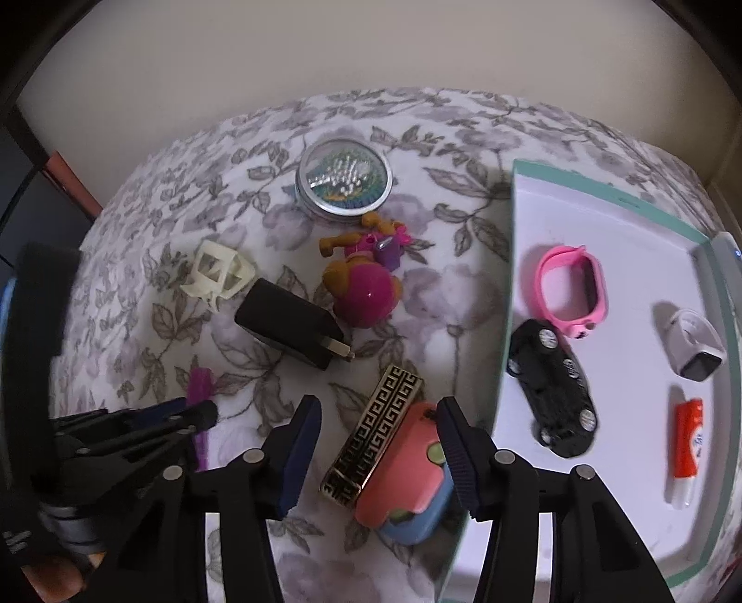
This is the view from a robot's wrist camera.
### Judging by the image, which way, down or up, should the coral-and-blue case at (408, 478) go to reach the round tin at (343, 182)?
Up.

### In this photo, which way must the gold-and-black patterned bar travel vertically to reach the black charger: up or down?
Up.

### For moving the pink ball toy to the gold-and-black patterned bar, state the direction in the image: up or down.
Down.

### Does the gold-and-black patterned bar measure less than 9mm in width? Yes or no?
No.

